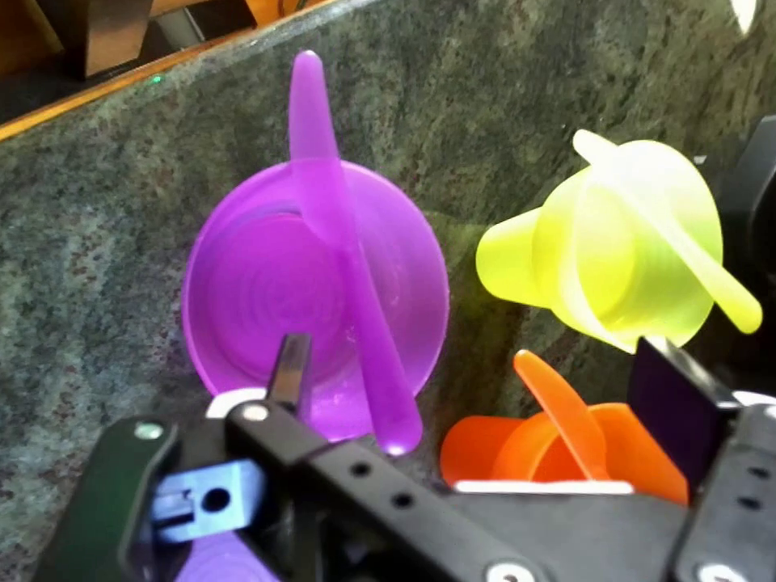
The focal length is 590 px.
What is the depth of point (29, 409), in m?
0.32
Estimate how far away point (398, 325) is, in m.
0.29
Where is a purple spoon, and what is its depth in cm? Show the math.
Location: (323, 196)
Edge pixels: (292, 71), (399, 454)
Span in pixels = √((399 − 292)² + (454 − 71)²) = 398 px
Actual span ≈ 16.4 cm
Depth = focal length × actual span ÷ span in pixels = 590 × 16.4 ÷ 398 = 24.3 cm
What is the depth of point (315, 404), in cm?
27.8
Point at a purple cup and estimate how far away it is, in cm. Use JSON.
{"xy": [262, 289], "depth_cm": 27.9}
